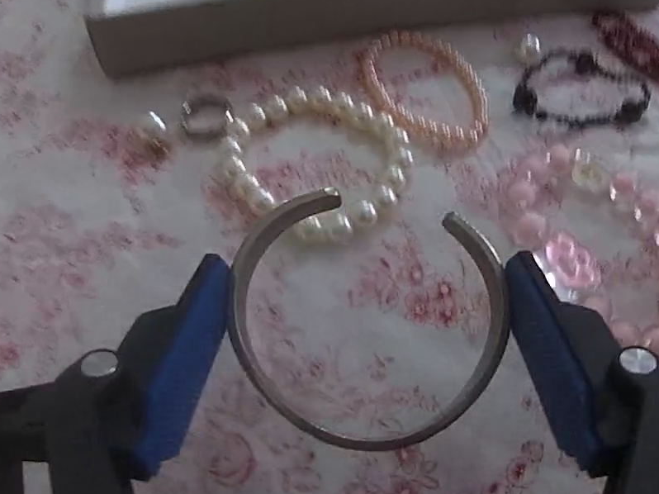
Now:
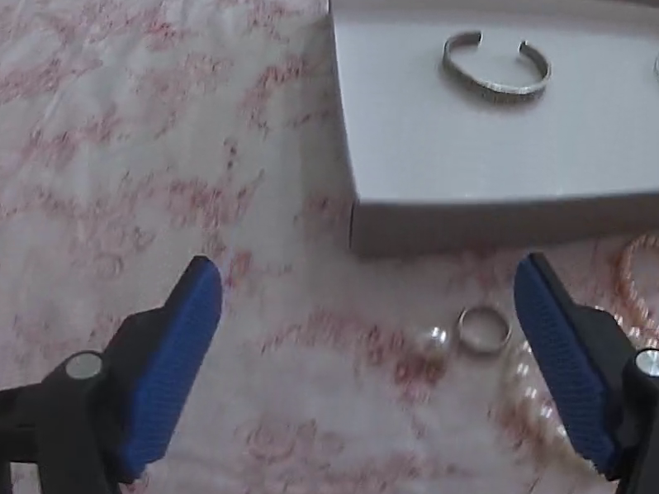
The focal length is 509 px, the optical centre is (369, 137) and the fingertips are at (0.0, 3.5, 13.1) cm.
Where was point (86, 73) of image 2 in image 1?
out of view
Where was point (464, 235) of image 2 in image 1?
[200, 42]
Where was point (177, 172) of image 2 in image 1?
out of view
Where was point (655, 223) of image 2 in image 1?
[416, 22]
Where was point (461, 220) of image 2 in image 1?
[189, 23]
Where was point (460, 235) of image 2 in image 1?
[194, 41]
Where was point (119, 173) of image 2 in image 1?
out of view
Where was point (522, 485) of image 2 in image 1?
[226, 252]
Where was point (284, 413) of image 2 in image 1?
[31, 202]
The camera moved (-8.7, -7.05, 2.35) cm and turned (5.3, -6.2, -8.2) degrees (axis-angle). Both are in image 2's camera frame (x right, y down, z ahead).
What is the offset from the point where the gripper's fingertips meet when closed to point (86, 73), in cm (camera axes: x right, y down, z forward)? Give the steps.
In image 1: out of view, so can't triangulate
Estimated depth ≈ 28.0 cm
Right of the camera ≈ -17.7 cm
Down from the camera ≈ -4.0 cm
Offset = (right, down, depth) − fingertips = (-17.7, -4.0, 28.0) − (0.0, 3.5, 13.1) = (-17.7, -7.5, 14.9) cm
Between the fingers? no
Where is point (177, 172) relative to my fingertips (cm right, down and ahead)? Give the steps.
In image 1: out of view, so can't triangulate
Estimated depth ≈ 22.9 cm
Right of the camera ≈ -9.1 cm
Down from the camera ≈ 1.6 cm
Offset = (right, down, depth) − fingertips = (-9.1, 1.6, 22.9) − (0.0, 3.5, 13.1) = (-9.1, -1.9, 9.8) cm
Between the fingers? no
